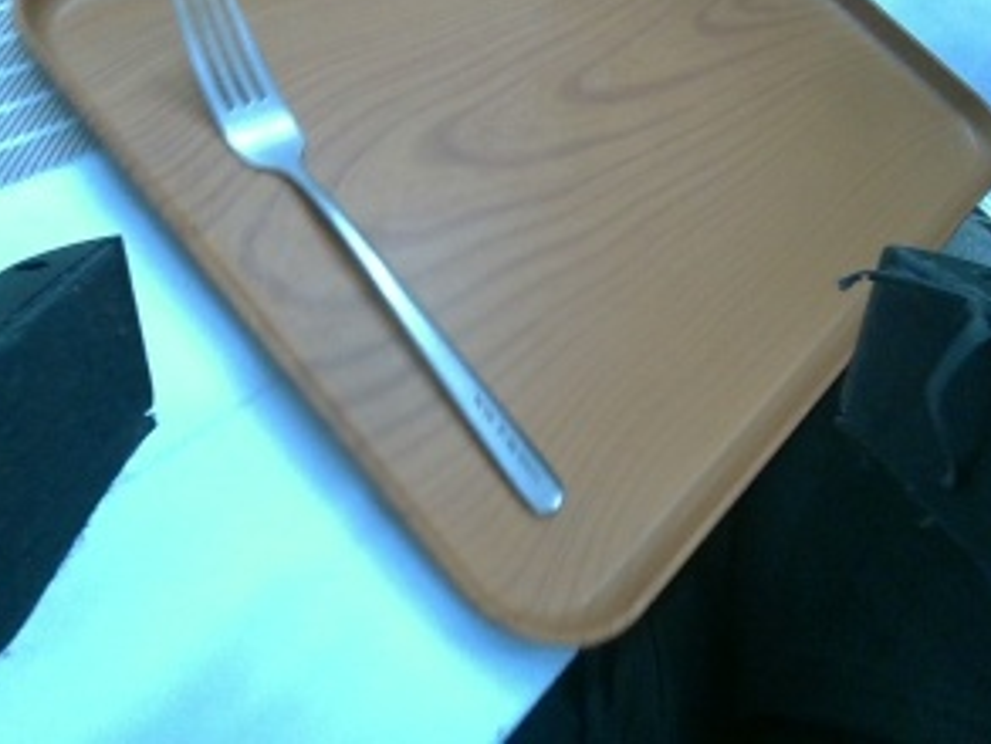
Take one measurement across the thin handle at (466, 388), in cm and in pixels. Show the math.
True size ≈ 12.4 cm
Edges: (317, 180), (556, 512)
Size in the image = √((556 - 317)² + (512 - 180)²) = 409 px
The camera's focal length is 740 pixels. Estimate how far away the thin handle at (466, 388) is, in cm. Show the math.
Distance from the camera = focal length · true size / size in the image = 740 · 12.4 / 409 = 22.4 cm
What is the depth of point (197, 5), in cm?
25.2
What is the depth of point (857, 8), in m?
0.387
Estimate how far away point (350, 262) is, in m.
0.224
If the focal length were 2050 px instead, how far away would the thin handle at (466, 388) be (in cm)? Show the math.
Distance from the camera = focal length · true size / size in the image = 2050 · 12.4 / 409 = 62.2 cm
